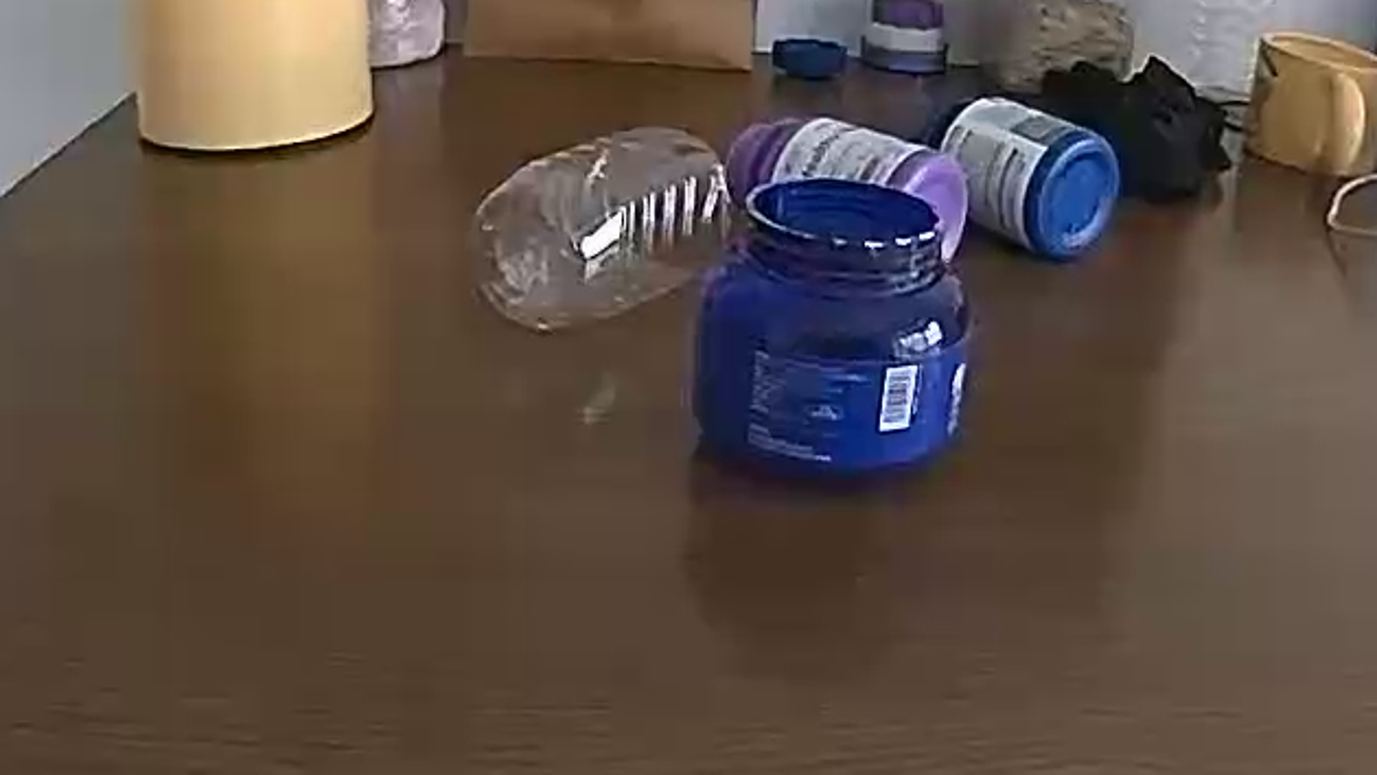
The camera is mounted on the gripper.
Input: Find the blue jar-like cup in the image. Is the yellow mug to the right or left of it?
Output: right
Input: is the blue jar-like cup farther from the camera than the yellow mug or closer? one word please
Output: closer
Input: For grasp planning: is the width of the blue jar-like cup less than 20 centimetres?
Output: yes
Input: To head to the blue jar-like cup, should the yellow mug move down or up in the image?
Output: down
